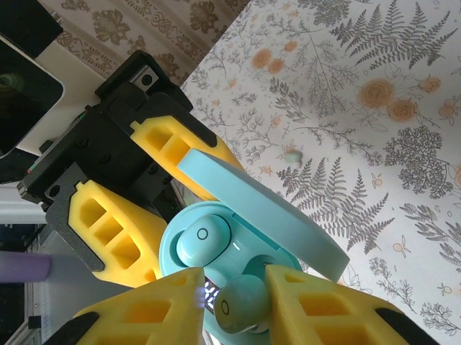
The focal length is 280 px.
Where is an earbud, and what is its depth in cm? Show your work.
Location: (205, 238)
Opposite edges: (182, 262), (224, 220)
Span in the image = √((224 - 182)² + (262 - 220)²) = 59 px
Real span ≈ 2.1 cm
Depth = focal length · real span / span in the image = 280 · 2.1 / 59 = 10.0 cm
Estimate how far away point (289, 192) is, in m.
0.384
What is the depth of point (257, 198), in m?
0.075
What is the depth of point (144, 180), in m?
0.165
